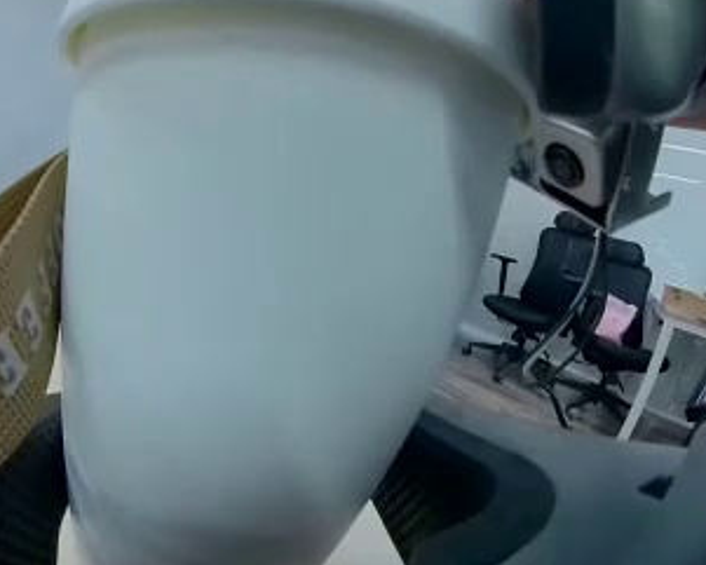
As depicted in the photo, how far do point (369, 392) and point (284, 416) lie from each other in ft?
0.057

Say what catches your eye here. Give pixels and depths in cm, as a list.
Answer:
- travel cup (266, 336): 5.9 cm

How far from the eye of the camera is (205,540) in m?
0.078

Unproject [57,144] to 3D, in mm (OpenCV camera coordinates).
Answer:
(-2017, -960, 1770)

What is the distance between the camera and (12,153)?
1.541 meters

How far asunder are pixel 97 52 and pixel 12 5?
298.5 cm

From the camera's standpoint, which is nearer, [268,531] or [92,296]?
[92,296]

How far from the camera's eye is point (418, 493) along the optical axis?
107mm

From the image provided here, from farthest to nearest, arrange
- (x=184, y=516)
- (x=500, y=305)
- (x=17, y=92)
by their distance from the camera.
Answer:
(x=500, y=305), (x=17, y=92), (x=184, y=516)

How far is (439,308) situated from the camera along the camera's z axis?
0.076 metres

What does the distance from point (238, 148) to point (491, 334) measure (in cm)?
388.5

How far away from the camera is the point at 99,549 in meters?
0.086

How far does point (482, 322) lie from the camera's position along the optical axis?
12.113 feet

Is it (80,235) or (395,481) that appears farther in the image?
(395,481)

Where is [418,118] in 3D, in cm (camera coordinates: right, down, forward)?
(1.2, -2.5, 5.5)

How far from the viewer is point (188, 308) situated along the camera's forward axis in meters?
0.055

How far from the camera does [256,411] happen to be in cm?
6.4

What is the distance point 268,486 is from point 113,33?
3.84 inches
